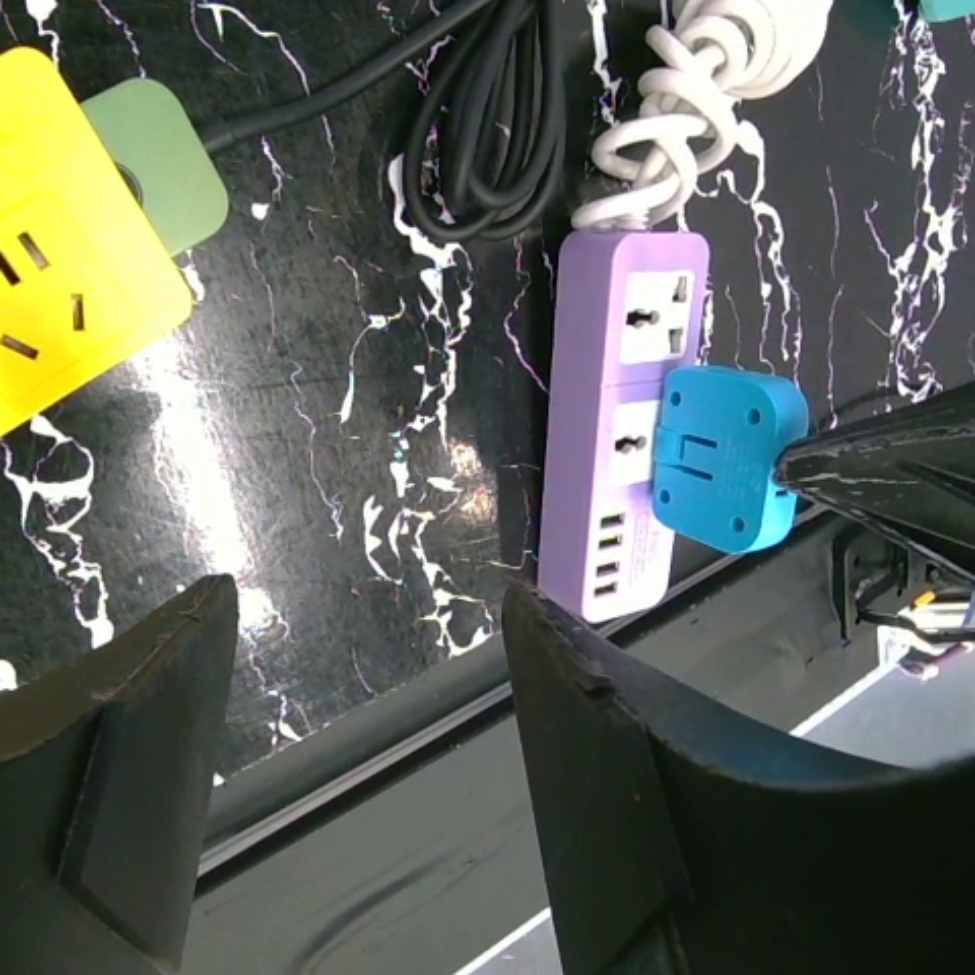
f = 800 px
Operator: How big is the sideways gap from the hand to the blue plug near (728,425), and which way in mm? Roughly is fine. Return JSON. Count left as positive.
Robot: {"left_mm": -126}
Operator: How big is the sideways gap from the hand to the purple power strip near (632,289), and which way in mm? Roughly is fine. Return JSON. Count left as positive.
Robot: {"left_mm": -94}
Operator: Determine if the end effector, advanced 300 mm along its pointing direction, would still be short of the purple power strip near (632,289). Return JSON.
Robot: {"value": false}
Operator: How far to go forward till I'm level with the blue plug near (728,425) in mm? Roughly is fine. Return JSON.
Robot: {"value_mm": 122}
